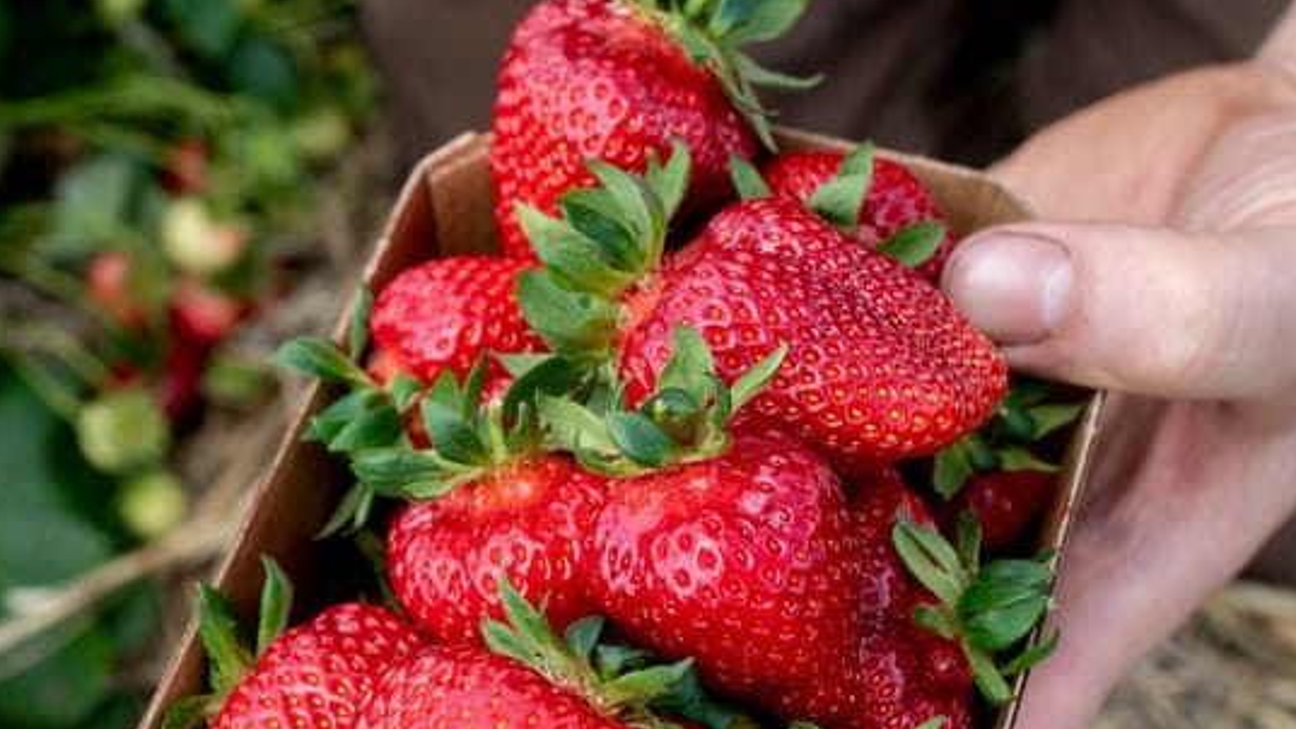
Of pixel (170, 39) and the strawberry seen at (759, 312), the one with the larger depth is pixel (170, 39).
Pixel (117, 54) lies at roughly 28.5 inches from the camera.
Relative to the camera, pixel (235, 13) sits at a depth of 27.5 inches.
The camera depth at pixel (276, 49) is 27.7 inches.
